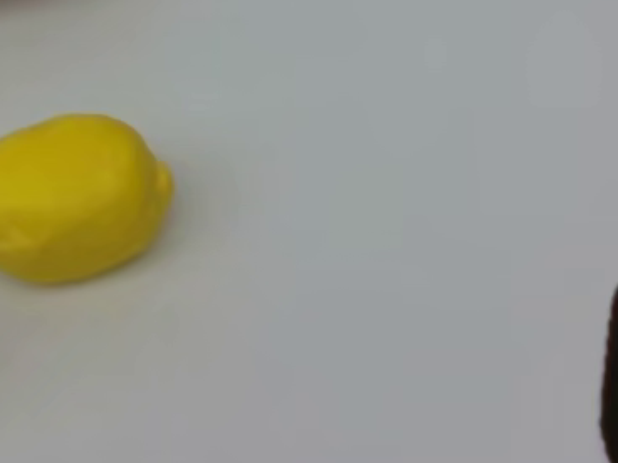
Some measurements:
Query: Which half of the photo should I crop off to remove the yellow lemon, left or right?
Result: left
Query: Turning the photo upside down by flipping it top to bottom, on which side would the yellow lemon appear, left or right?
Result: left
